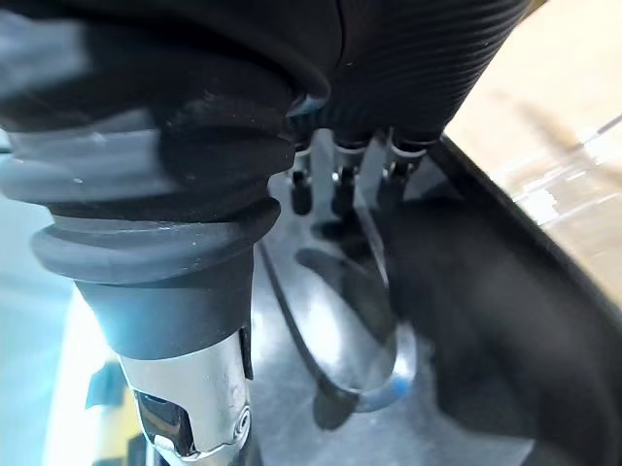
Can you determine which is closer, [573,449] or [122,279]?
[122,279]

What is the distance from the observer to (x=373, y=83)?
0.242ft

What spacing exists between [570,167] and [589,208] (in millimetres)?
23

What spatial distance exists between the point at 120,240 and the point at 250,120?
0.04 metres

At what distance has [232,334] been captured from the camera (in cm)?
8.1

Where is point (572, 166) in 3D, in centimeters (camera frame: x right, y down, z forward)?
(13.2, -3.8, 14.3)

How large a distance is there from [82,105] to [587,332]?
0.629 ft

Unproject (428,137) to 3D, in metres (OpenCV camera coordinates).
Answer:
(0.048, -0.041, 0.114)

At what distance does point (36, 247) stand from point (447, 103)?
11.0cm

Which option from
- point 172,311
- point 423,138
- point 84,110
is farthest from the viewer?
point 423,138

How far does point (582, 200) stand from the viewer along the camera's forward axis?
0.449 ft

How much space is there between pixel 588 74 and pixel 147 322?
231 millimetres

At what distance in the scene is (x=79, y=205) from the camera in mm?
55

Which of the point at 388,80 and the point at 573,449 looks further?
the point at 573,449

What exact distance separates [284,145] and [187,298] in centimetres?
4.2

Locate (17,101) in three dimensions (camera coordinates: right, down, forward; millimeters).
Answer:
(-41, -20, 41)

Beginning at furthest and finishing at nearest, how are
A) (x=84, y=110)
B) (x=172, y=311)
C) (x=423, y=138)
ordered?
(x=423, y=138) → (x=172, y=311) → (x=84, y=110)

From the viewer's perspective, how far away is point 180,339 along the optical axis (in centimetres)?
7.3

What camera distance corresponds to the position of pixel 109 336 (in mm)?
69

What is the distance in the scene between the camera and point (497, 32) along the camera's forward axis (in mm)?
61

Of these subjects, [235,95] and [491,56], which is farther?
[491,56]

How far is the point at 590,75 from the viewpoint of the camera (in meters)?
0.15

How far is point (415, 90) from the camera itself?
3.08 inches
